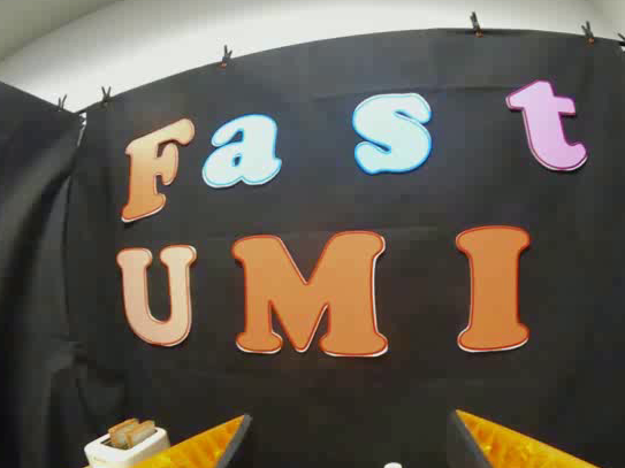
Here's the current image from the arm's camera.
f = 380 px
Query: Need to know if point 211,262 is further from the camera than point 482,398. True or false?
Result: true
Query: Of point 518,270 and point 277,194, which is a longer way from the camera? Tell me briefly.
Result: Farther: point 277,194
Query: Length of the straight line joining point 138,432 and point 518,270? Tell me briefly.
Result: Somewhere around 86.4cm.
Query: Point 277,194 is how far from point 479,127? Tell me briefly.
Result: It's about 48.0cm.
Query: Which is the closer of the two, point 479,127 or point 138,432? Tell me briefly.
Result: That's point 138,432.
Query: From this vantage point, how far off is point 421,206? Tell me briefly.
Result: That's 74.0cm.
